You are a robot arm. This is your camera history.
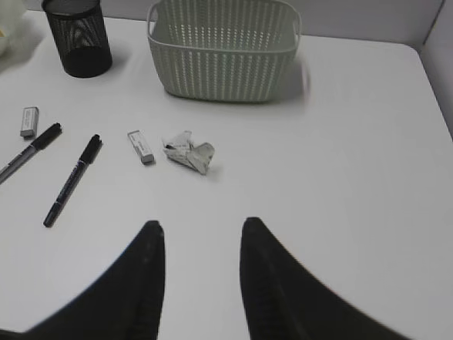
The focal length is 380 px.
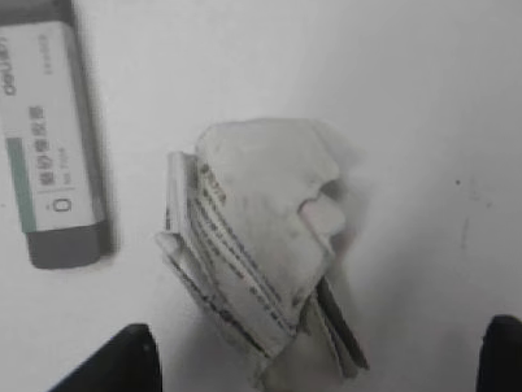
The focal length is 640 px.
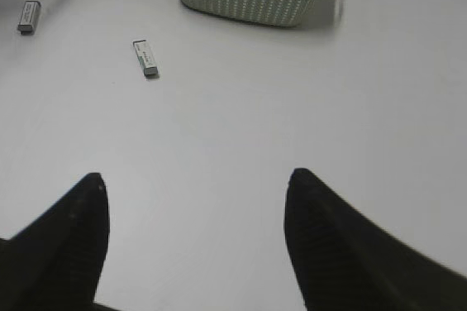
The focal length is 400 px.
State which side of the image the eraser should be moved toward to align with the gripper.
right
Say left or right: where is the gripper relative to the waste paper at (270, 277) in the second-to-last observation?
right
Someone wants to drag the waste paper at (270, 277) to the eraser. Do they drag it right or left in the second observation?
left
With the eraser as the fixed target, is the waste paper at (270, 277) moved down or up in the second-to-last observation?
up
